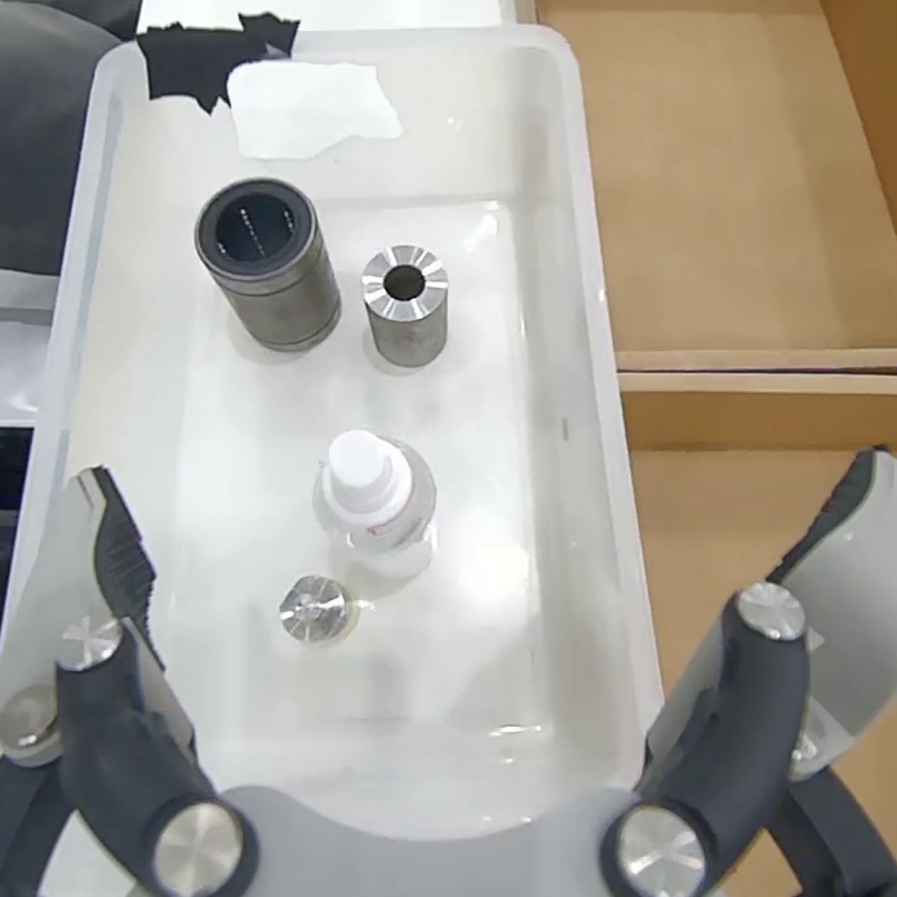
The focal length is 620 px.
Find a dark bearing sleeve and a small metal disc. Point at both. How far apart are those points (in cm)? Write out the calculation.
Dark bearing sleeve: at (263, 266), depth ~ 24.9 cm
Small metal disc: at (311, 607), depth ~ 23.0 cm
Difference across the image ~ 13.4 cm
Depth difference = 24.9 - 23.0 = 1.9 cm
Distance = sqrt(difference across the image**2 + depth difference**2) = sqrt(13.4**2 + 1.9**2) = 13.5 cm
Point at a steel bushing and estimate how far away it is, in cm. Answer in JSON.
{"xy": [407, 307], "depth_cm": 26.5}
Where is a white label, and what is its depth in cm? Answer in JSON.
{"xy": [311, 110], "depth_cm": 28.0}
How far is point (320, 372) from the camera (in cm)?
31.1
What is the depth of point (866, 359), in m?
0.241
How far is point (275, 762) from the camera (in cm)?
25.8
